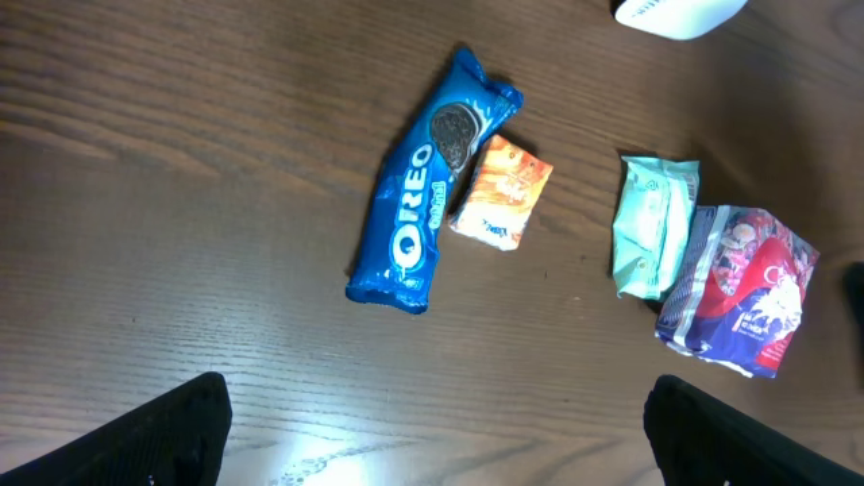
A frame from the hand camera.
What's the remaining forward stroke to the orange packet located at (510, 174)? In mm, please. approx. 233 millimetres
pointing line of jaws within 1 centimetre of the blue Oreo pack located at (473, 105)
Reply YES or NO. NO
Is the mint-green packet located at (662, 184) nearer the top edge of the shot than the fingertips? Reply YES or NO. YES
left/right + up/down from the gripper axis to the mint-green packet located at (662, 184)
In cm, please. right 18.4 centimetres, down 4.0 centimetres
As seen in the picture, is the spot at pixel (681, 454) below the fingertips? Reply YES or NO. YES
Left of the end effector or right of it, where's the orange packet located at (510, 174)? right
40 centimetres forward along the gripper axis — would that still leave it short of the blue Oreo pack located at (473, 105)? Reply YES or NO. NO
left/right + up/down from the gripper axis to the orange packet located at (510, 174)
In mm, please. right 54 millimetres, down 22 millimetres
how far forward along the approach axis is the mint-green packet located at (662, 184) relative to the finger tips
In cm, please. approx. 27.0 centimetres
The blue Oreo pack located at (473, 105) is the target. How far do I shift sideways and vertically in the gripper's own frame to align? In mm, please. right 26 millimetres, up 25 millimetres
